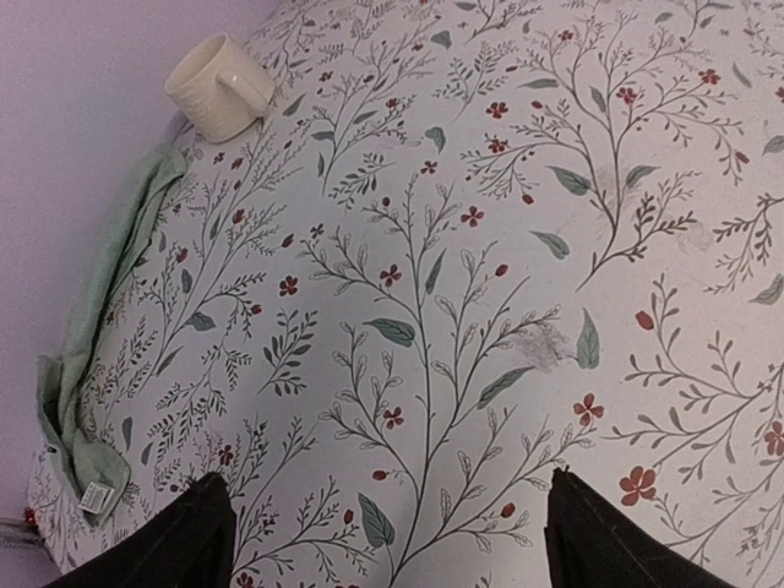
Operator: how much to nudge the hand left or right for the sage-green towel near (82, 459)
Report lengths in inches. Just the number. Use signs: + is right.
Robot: -11.2
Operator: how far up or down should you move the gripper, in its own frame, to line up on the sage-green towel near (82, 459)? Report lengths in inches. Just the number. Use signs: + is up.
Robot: -7.2
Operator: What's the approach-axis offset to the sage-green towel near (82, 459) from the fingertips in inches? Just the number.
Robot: 5.2
